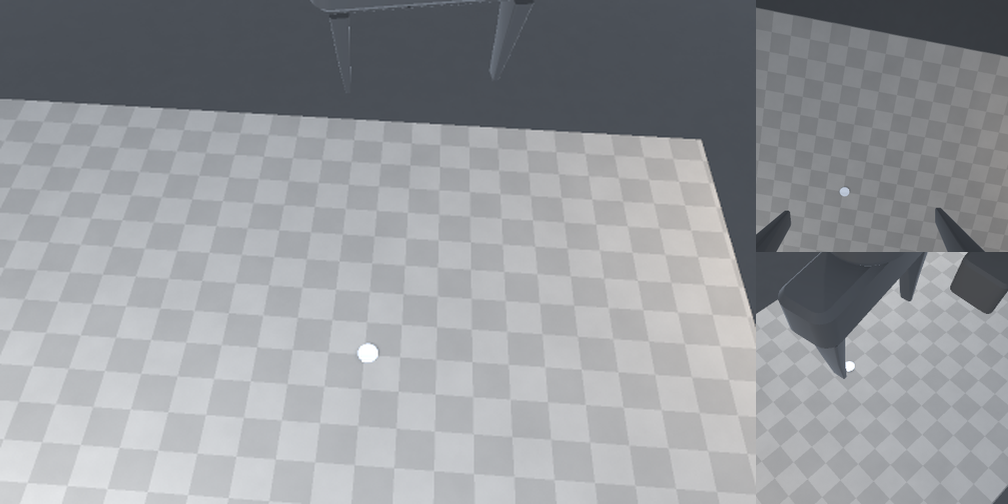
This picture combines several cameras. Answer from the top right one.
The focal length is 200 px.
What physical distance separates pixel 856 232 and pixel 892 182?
0.134m

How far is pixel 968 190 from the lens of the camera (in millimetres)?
408

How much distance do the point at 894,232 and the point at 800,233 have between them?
7.77 inches

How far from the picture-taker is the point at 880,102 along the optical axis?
1.230 ft

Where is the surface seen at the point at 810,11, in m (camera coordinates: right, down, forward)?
(-0.381, -0.613, 1.043)

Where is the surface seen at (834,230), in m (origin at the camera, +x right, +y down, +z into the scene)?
(-0.098, 0.217, 0.408)

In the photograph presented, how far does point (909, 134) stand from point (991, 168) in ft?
0.592

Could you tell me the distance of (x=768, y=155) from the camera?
14.95 inches

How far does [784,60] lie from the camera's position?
356mm

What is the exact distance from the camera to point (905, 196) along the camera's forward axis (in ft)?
1.326

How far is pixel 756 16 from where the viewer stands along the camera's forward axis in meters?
0.343

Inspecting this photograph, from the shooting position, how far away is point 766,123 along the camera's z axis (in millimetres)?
371

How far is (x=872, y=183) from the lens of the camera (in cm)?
39.7

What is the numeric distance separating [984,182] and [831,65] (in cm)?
37.8

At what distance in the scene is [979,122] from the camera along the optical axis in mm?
389

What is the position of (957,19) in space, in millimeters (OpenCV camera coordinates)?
(404, -572, 1084)

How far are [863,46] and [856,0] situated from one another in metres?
0.870
